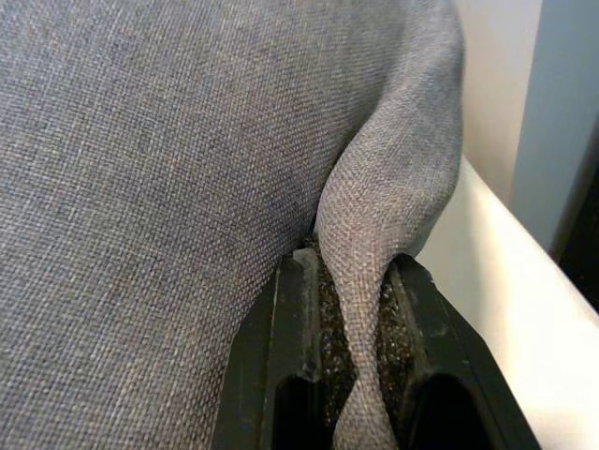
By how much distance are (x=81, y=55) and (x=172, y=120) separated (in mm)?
24

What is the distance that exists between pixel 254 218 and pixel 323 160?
1.03 inches

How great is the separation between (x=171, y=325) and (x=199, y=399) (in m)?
0.015

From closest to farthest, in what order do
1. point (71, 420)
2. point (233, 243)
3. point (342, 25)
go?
1. point (71, 420)
2. point (233, 243)
3. point (342, 25)

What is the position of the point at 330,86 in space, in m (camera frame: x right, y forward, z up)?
(0.009, 0.106, 0.037)

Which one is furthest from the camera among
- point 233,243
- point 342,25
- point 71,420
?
point 342,25

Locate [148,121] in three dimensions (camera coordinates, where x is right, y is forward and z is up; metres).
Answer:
(-0.033, 0.083, 0.021)

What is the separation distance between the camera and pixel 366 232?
0.261 ft

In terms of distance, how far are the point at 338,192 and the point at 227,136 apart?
2.9 cm

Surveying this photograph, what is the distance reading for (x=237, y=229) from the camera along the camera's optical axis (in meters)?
0.088

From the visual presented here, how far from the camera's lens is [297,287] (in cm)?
7.2

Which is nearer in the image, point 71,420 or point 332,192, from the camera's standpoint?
point 71,420

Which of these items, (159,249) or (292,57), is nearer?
(159,249)

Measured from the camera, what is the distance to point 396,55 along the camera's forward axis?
124 mm

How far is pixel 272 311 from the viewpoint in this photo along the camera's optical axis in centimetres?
6.8

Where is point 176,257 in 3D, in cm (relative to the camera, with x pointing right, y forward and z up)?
(-2.6, 8.0, -0.8)

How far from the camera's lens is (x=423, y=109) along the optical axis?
11.2cm

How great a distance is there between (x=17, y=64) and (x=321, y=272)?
78mm

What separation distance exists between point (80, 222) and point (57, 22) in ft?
0.154

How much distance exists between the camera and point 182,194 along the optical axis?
0.083 meters

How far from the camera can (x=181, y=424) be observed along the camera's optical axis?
0.070 meters

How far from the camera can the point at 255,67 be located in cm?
9.6
